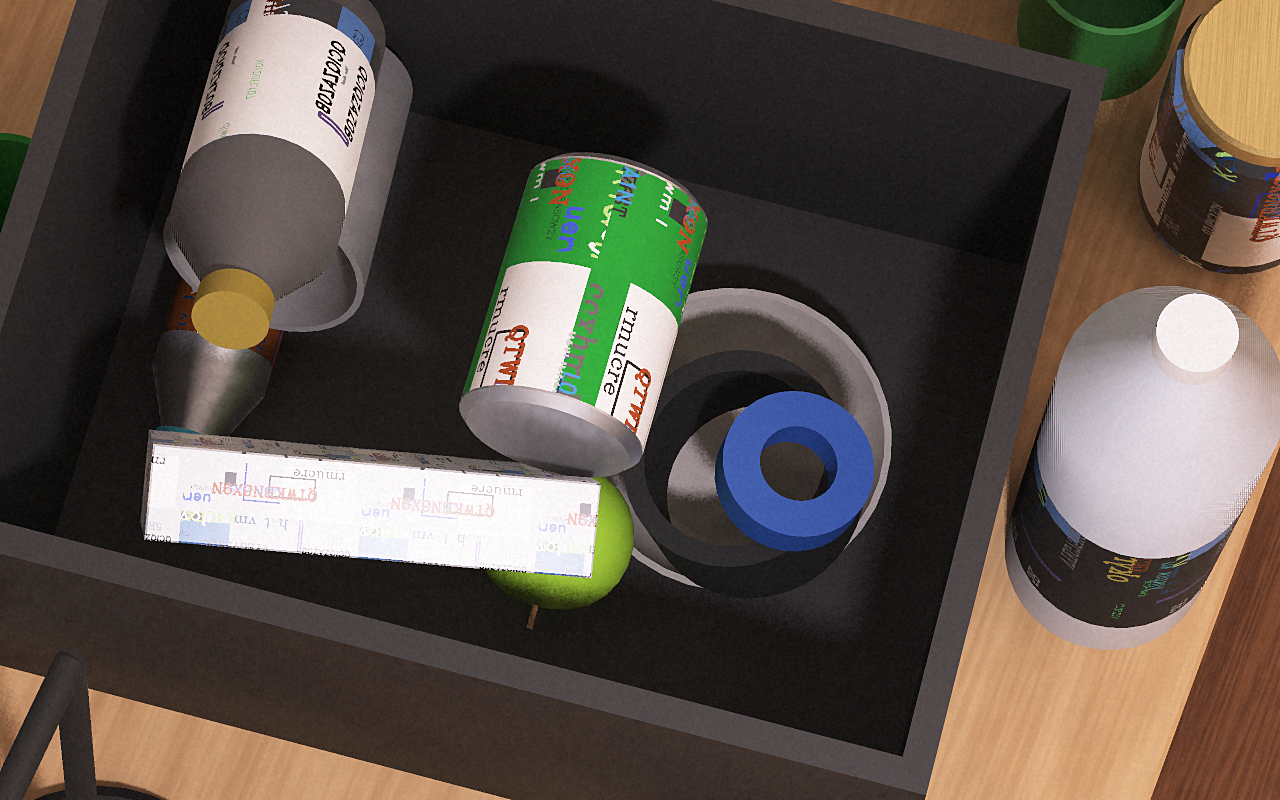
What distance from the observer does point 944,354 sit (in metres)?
1.881

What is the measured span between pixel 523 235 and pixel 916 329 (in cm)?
26.5

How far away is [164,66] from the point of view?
1.836 m

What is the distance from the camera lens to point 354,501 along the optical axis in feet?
5.438

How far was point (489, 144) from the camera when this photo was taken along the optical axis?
1.908 metres

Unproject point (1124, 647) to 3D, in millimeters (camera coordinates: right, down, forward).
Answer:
(208, 106, 1844)

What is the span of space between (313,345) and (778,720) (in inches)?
10.34

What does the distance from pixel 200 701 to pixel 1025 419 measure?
1.244 ft

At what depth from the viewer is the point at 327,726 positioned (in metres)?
1.780

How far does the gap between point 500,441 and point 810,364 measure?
0.219 m

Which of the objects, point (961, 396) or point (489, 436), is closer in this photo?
point (489, 436)

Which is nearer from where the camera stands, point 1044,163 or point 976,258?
point 1044,163

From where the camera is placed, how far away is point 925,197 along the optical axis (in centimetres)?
184.3

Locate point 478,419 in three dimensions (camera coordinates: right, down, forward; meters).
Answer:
(-0.063, 0.008, 1.671)

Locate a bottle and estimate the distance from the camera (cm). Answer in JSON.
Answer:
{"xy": [1142, 465], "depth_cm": 161.1}

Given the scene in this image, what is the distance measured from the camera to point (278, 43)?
1.710m

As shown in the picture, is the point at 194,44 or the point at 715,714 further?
the point at 194,44

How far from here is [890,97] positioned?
1744 mm
